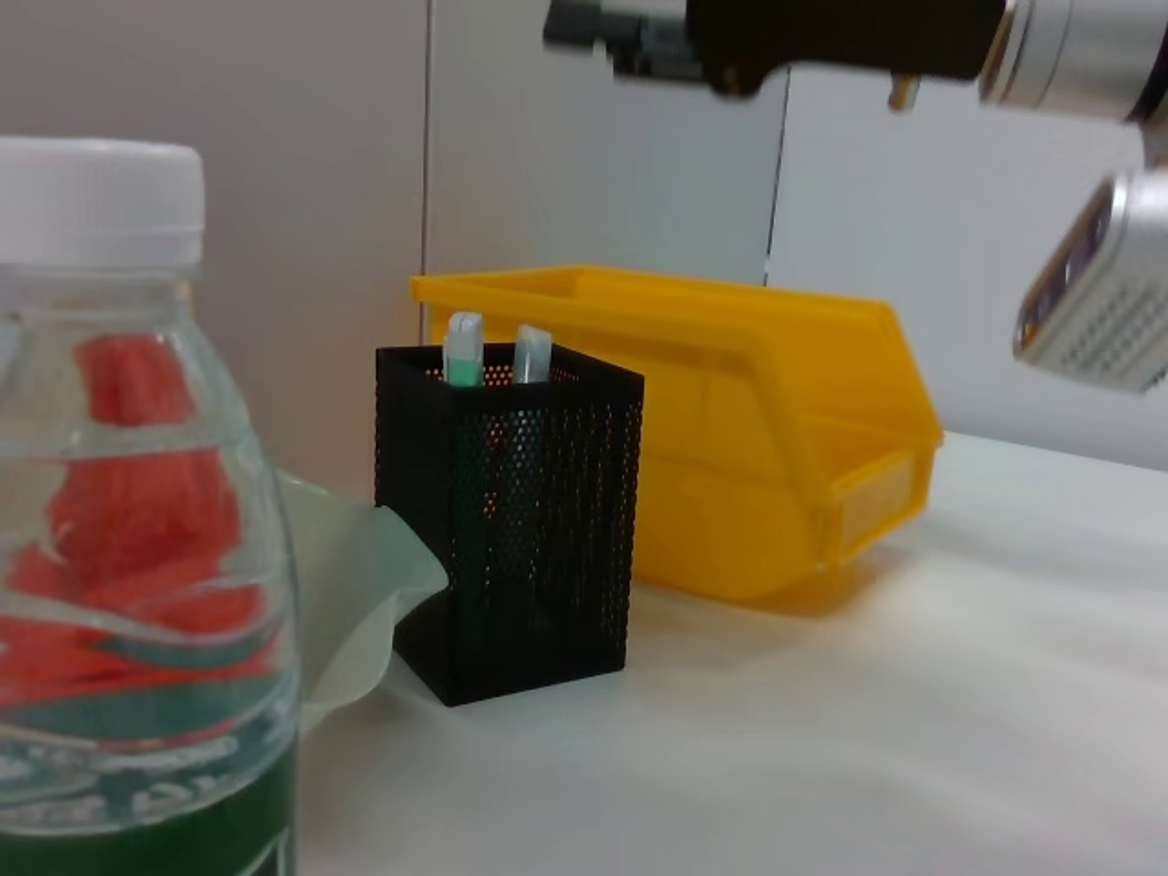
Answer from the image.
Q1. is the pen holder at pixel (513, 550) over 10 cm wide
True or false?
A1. false

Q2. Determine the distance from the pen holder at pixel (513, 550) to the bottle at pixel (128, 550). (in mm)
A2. 211 mm

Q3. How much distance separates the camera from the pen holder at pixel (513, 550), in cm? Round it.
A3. 37 cm

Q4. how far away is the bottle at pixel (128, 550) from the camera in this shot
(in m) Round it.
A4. 0.16 m

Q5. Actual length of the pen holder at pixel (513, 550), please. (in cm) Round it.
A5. 13 cm

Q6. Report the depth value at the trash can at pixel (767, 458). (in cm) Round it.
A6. 44 cm

